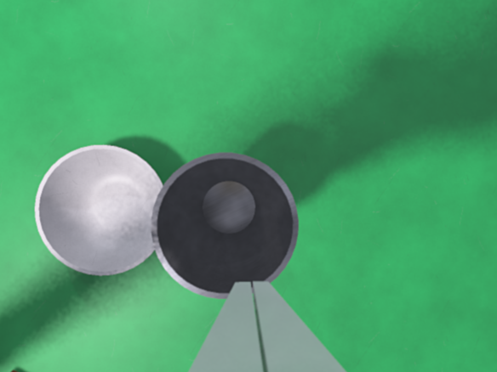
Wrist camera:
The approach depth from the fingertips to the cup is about 11.0 centimeters.
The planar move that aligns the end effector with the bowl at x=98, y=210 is 13.2 centimeters to the left and 1.9 centimeters up.
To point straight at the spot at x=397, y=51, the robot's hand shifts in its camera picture up.
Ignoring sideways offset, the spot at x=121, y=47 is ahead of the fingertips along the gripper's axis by 11.8 centimeters.
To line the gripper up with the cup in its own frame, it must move 0.6 centimeters up.
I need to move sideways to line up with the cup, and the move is 1.8 centimeters to the left.
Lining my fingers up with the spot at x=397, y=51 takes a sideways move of 14.5 centimeters to the right.
